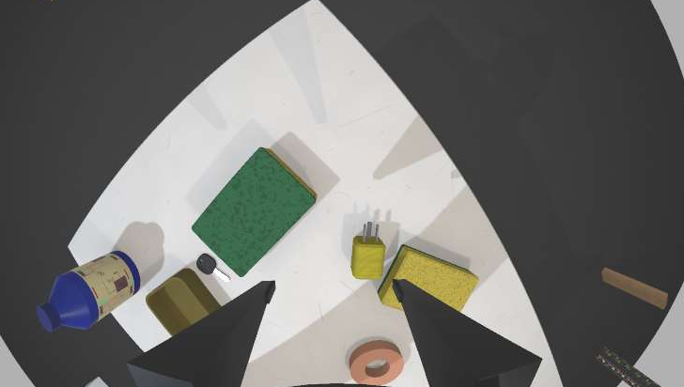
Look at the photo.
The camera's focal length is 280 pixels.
d(the sponge at x=254, y=210, the key at x=209, y=266) (millimeters) = 106
the plug at x=367, y=255 → the bottle at x=90, y=292 length (millimeters) = 303
the key at x=209, y=266 depth from viewpoint (millimeters) = 287
the spot at pixel x=49, y=199 depth (from camera) (millimeters) = 1045
excess range of the tray at x=179, y=301 relative to the bottle at x=90, y=292 (millimeters) = 98
depth of the sponge at x=254, y=210 (millimeters) = 249
distance between the spot at pixel x=103, y=113 and the tray at x=179, y=301 (millimeters) = 1403
sensor-to-plug at x=367, y=255 distance (millimeters) = 260
